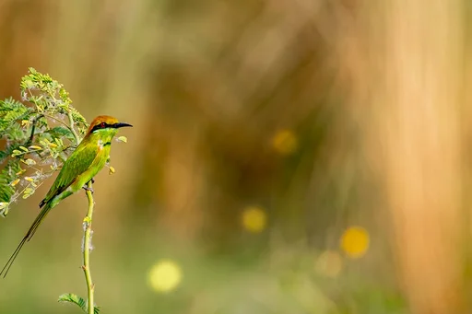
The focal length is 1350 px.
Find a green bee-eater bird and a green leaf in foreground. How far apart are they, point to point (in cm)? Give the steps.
Green bee-eater bird: pixel (76, 171), depth ≈ 146.9 cm
Green leaf in foreground: pixel (76, 302), depth ≈ 146.4 cm
Difference across the image ≈ 14.2 cm
Depth difference = 146.9 - 146.4 = 0.5 cm
Total distance = √(difference across the image² + depth difference²) = √(14.2² + 0.5²) = 14.2 cm
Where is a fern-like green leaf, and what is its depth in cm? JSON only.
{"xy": [5, 187], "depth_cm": 142.2}
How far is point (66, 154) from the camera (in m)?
1.48
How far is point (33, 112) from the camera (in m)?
1.46
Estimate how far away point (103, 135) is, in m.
1.46
